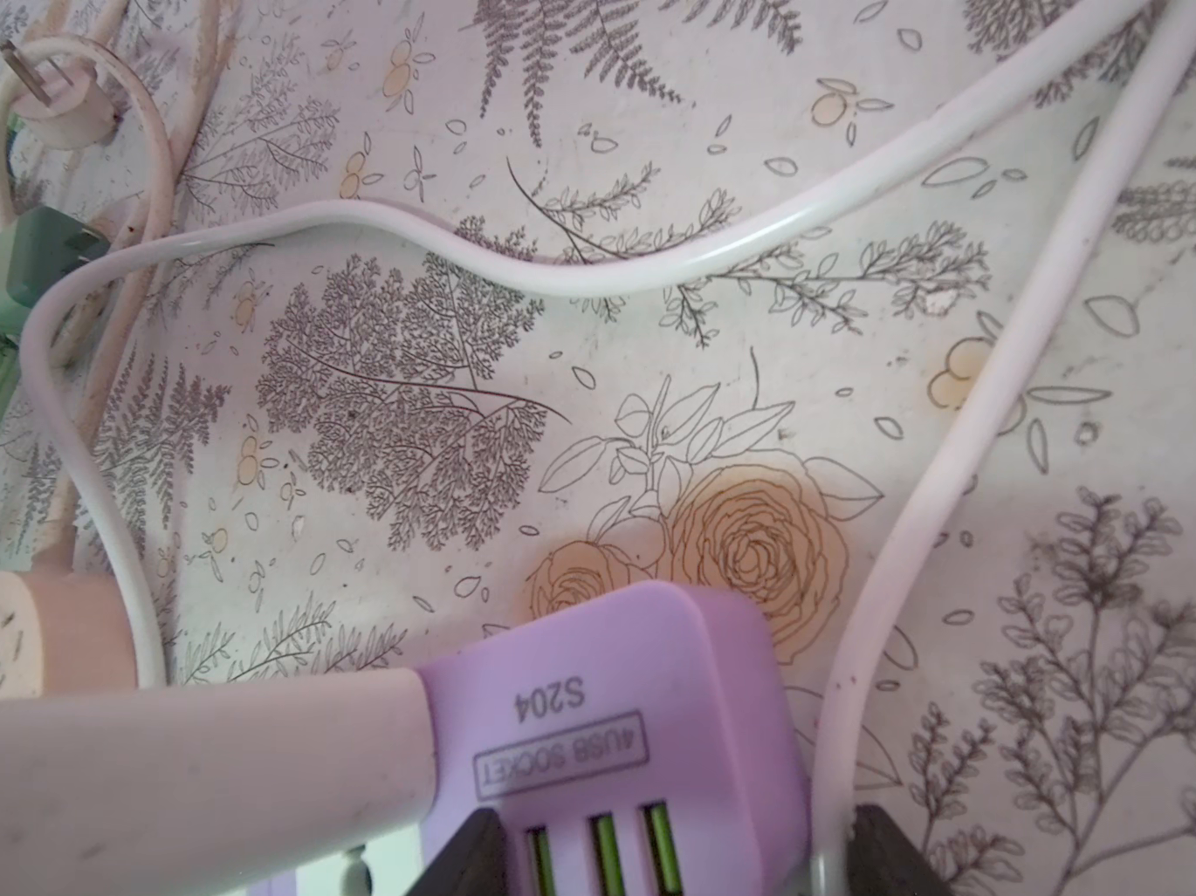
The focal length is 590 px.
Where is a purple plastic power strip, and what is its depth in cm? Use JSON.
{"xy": [611, 710], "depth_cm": 9.1}
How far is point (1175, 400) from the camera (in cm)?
9.2
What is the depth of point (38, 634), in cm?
18.0
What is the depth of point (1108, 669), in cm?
9.0
